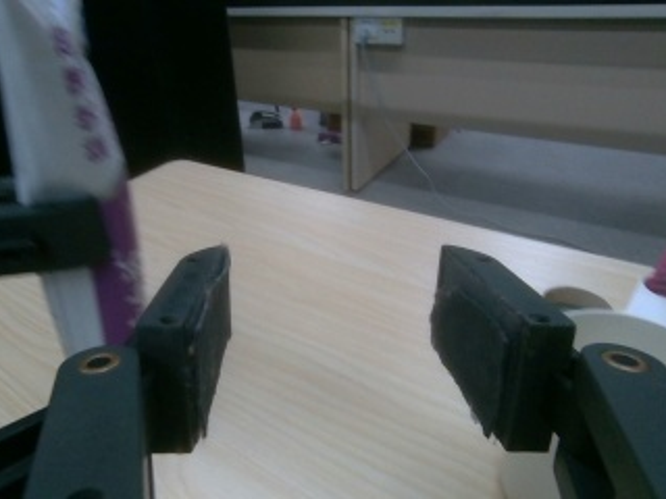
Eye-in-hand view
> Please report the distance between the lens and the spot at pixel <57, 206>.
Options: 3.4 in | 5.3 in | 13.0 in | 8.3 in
5.3 in
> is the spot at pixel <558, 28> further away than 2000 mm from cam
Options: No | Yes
No
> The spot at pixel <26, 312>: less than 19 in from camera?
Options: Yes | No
Yes
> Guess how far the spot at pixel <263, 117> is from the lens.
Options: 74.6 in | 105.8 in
105.8 in
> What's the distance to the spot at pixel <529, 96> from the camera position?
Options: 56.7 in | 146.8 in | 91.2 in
56.7 in
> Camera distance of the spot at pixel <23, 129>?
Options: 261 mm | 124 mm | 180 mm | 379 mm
124 mm
